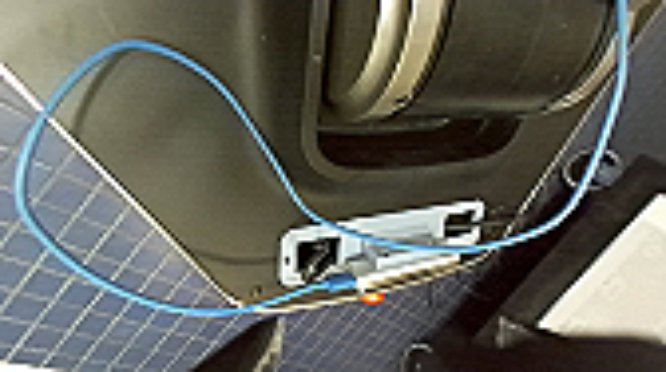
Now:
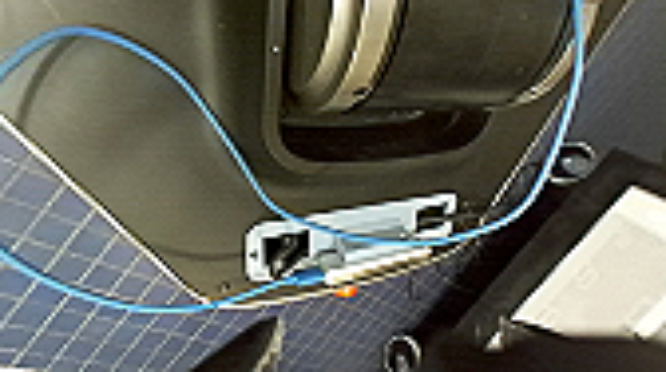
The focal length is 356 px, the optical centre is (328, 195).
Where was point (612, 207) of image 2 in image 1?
[640, 215]
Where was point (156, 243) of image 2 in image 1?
[195, 247]
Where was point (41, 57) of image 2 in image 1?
[97, 70]
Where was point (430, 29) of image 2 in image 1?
[471, 39]
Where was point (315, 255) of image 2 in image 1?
[344, 260]
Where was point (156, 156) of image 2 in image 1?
[198, 162]
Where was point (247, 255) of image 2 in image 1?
[281, 259]
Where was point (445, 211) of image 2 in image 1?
[473, 219]
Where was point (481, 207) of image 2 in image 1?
[508, 215]
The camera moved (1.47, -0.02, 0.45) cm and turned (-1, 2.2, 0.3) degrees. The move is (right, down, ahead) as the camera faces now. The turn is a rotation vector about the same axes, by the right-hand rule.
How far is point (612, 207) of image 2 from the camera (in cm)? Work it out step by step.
Same point in image 1: (640, 215)
Lens distortion: small
With the camera's turn undone = (640, 215) rotated by (1, -2.2, -0.3) degrees = (616, 207)
Shift in x = 616 - 612 = 4 px, too small to triangulate
Depth by eye ≈ 87.3 cm
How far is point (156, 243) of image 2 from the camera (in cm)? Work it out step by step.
Same point in image 1: (195, 247)
Lens distortion: small
With the camera's turn undone = (195, 247) rotated by (1, -2.2, -0.3) degrees = (180, 242)
Shift in x = 180 - 156 = 24 px
Pixels from centre = 180 - 328 = -148 px
Depth = (focal length × move right - pixels from centre × move ahead) / shift = (356 × 1.47 - (-148) × 0.45) / 24 = (523.32 - (-66.6)) / 24 = 589.92 / 24 = 24.6 cm
